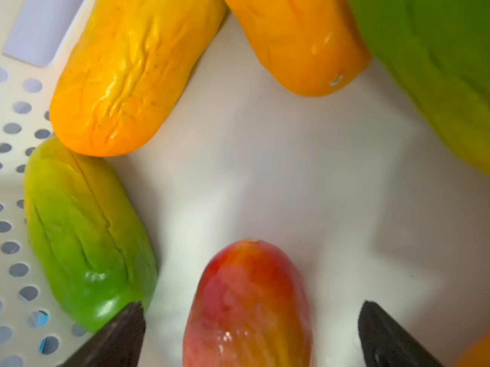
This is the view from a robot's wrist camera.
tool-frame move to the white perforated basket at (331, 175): 3.9 centimeters to the right, then 3.3 centimeters up, then 4.8 centimeters forward
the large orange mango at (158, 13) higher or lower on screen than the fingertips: higher
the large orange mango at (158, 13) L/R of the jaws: left
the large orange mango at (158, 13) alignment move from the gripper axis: 4.2 centimeters to the left, then 9.8 centimeters up
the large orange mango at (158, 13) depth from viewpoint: 11.4 centimeters
